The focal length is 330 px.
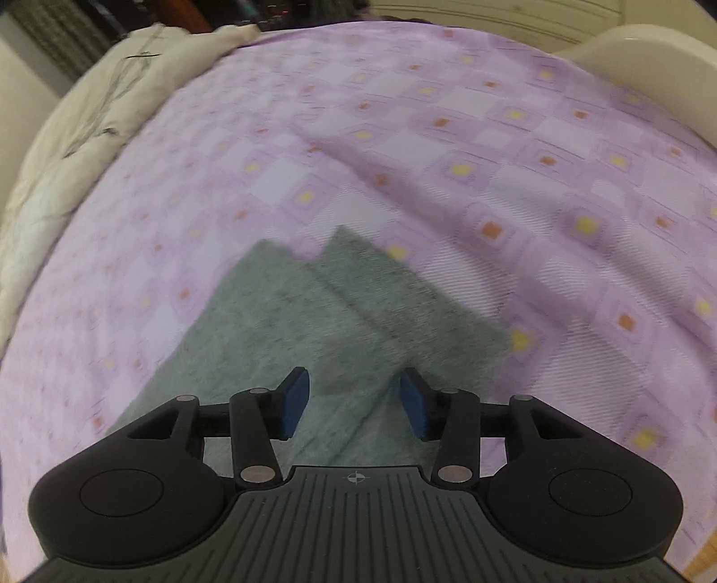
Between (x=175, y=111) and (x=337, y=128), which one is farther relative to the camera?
(x=175, y=111)

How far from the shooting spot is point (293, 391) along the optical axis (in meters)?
0.103

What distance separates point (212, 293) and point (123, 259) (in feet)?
0.611

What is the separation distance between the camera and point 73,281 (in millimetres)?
373

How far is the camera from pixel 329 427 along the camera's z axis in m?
0.142

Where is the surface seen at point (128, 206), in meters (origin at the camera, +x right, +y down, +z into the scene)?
(-0.308, -0.129, 0.367)

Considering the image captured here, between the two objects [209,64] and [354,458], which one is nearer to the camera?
[354,458]

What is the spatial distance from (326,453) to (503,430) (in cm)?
8.4

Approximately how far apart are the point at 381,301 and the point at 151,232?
0.917 ft

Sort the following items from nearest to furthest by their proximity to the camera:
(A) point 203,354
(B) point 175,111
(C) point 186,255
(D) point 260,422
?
1. (D) point 260,422
2. (A) point 203,354
3. (C) point 186,255
4. (B) point 175,111

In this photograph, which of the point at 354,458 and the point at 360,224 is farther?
the point at 360,224

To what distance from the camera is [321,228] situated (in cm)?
22.5

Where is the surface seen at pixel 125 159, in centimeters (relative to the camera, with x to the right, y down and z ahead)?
(-41.8, -25.6, 46.5)

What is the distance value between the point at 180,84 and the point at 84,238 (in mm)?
360

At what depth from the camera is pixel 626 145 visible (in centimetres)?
16.1

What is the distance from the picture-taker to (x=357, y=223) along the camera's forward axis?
215mm

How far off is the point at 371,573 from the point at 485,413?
0.193 ft

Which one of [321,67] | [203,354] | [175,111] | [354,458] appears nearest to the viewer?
[354,458]

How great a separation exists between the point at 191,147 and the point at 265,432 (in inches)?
16.02

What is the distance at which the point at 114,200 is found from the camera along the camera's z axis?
1.327 ft

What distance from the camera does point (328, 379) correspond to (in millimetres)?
152

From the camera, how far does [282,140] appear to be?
0.937 feet

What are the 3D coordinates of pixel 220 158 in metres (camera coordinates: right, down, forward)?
(-0.143, -0.150, 0.313)
